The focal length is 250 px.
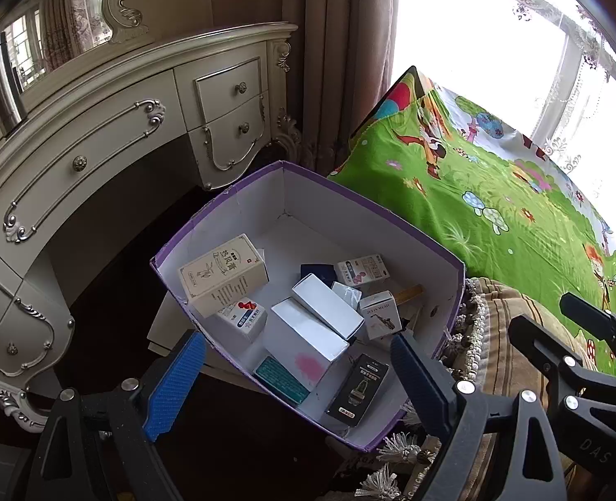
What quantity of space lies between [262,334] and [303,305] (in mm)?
81

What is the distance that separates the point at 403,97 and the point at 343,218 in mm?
273

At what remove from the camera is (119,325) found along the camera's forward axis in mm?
761

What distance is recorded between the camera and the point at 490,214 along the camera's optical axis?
1.135 ft

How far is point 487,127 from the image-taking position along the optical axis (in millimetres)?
548

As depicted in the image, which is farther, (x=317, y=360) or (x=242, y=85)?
(x=242, y=85)

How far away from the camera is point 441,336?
0.23m

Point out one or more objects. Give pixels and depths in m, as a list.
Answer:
- black carton (359, 390): 0.254 m
- teal flat packet (280, 379): 0.278 m

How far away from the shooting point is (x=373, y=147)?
34.2cm

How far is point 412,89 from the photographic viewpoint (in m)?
0.41

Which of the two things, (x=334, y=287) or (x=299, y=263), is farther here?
(x=299, y=263)

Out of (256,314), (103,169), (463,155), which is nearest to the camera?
(256,314)

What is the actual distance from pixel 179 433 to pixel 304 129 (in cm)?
107.7

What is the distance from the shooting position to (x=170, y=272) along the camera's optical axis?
0.879 feet

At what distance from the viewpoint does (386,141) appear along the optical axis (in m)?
0.35

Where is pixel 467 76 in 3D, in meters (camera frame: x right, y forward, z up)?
(0.512, 0.544, 0.556)

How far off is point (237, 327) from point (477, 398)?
27.6 cm

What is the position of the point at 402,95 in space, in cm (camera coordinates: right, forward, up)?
(17.8, 38.7, 28.8)
